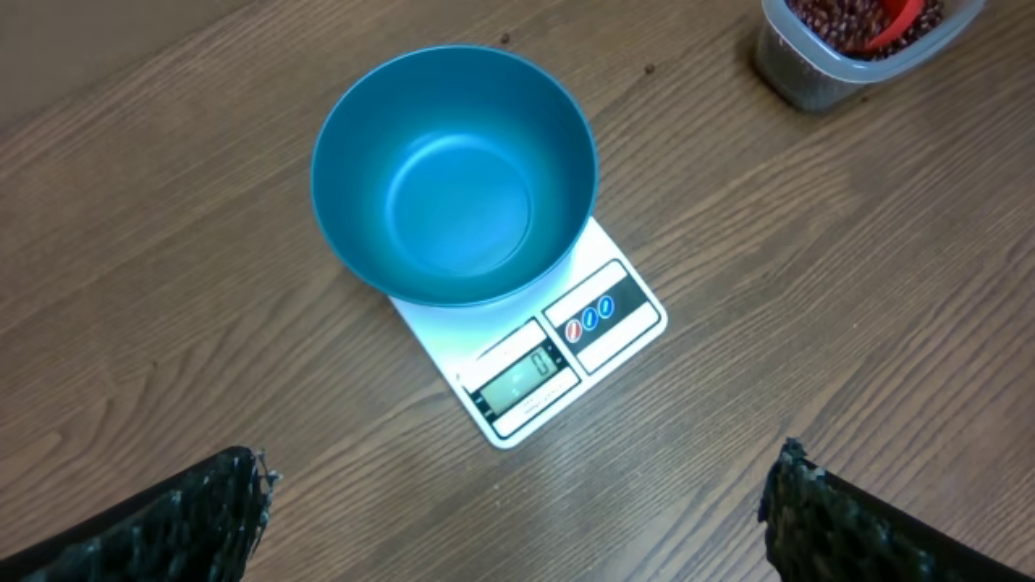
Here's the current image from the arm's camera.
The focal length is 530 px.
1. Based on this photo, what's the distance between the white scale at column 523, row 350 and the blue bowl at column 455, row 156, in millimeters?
Approximately 145 mm
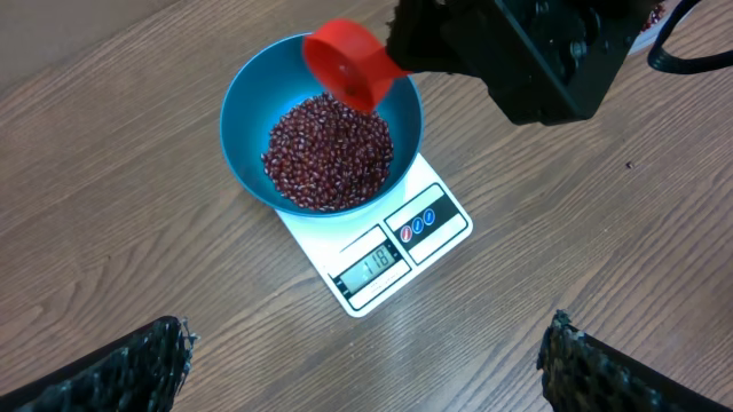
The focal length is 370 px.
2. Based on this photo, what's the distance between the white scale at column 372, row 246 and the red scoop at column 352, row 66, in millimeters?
Approximately 182 mm
